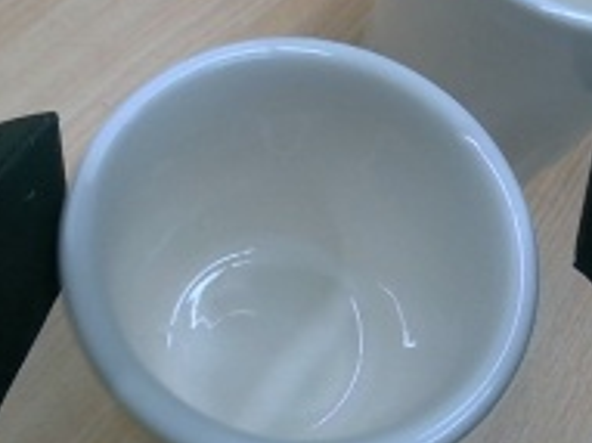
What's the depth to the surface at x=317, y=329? 0.143 metres.
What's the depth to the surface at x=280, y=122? 0.116 metres.
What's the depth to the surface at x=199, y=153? 0.117 metres.
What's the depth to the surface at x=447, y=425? 0.087 metres.
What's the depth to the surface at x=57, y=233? 0.091 metres.
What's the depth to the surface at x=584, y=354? 0.163 metres.
